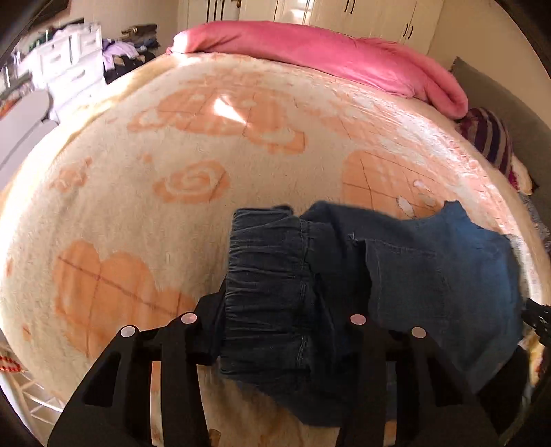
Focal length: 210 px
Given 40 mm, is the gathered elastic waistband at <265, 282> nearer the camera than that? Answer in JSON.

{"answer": false}

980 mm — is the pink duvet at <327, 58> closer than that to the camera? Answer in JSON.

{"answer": true}

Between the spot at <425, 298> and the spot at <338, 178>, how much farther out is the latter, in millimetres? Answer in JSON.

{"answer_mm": 108}

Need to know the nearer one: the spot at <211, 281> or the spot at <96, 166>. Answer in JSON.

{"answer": "spot at <211, 281>"}

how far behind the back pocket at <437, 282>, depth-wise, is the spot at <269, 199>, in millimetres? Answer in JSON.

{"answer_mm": 65}

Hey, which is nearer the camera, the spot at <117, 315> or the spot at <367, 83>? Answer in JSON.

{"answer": "spot at <117, 315>"}

